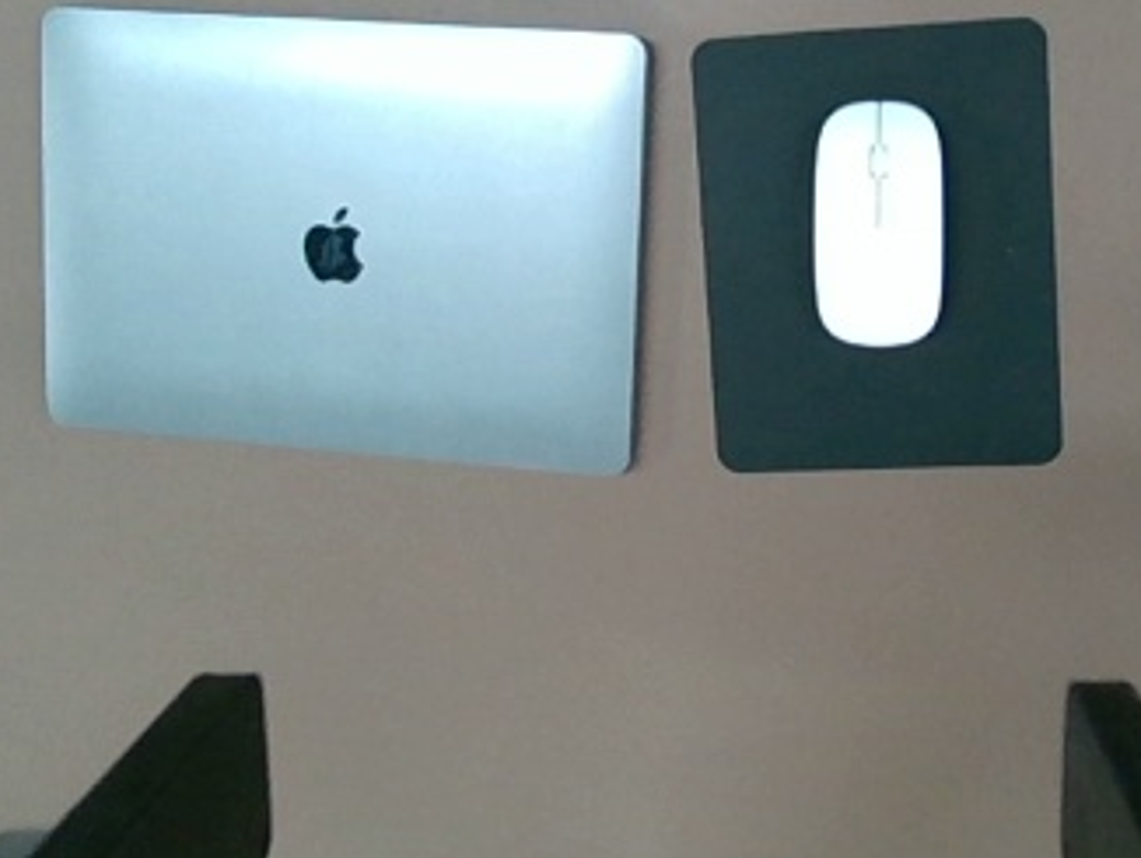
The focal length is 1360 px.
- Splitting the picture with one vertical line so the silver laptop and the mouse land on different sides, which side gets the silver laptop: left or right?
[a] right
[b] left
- b
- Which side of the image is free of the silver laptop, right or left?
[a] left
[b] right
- b
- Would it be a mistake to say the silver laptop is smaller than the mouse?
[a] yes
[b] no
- a
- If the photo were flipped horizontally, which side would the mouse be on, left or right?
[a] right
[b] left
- b
